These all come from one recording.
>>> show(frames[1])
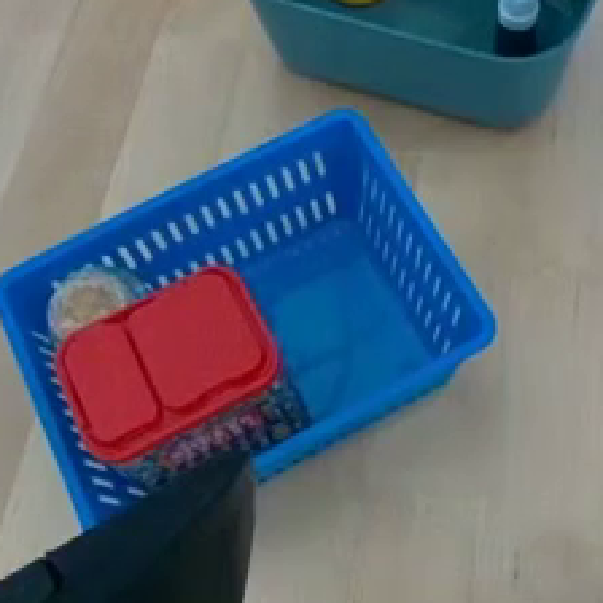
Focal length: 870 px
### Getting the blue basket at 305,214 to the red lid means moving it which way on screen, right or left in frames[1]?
left

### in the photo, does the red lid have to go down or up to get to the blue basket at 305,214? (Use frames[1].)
up

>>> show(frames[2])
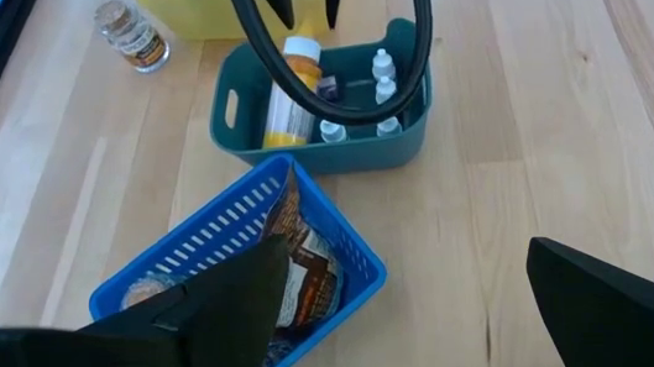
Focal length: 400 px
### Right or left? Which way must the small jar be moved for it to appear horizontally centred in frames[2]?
right

